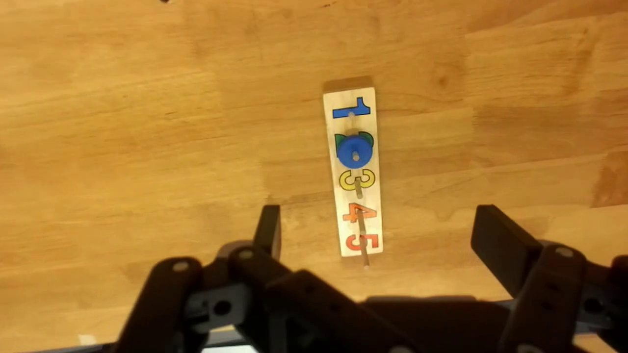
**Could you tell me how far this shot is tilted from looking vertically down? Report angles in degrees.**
27°

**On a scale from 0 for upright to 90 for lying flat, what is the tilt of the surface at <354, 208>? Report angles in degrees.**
87°

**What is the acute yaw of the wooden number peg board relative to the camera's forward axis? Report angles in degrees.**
8°

